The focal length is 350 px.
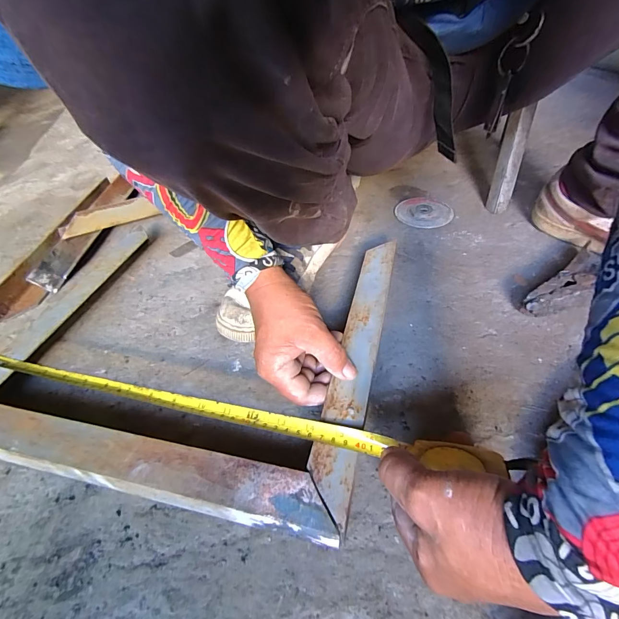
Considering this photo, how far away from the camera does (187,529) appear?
28.2 cm

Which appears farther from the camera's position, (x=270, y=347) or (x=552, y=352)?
(x=552, y=352)

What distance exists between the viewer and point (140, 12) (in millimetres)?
107

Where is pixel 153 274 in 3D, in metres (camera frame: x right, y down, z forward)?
(-0.237, -0.054, 0.535)

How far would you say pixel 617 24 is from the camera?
300 mm

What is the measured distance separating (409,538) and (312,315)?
177mm

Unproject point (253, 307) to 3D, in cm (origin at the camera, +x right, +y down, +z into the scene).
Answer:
(-5.2, -0.2, 32.7)

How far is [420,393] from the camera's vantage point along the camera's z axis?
1.161 feet

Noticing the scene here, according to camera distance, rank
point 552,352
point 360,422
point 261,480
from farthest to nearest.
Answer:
1. point 552,352
2. point 360,422
3. point 261,480

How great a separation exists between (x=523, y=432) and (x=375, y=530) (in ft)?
0.528

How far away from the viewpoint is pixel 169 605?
0.247m

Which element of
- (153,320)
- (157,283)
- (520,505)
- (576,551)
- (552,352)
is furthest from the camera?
(157,283)

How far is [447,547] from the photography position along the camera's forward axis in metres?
0.182

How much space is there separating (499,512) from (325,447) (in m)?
0.138

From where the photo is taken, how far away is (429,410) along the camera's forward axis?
33.9 centimetres

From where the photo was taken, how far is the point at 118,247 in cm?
52.1

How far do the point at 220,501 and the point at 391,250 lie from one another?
347mm

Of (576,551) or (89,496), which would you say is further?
(89,496)

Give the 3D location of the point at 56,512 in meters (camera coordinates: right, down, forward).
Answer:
(-0.216, 0.173, 0.300)

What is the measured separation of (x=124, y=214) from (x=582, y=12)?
0.637m

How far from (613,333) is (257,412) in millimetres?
251

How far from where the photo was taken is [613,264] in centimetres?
16.0
